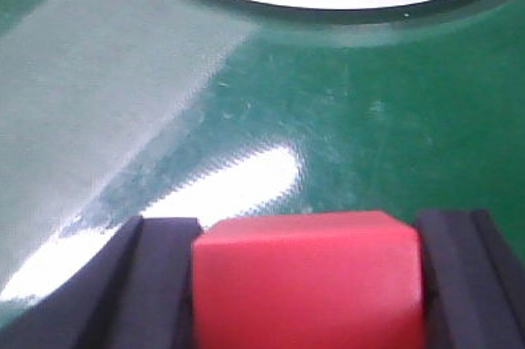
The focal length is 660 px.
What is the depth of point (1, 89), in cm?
51.6
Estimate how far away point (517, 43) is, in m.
0.574
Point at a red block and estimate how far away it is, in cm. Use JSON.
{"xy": [311, 329], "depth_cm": 9.9}
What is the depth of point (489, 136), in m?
0.505
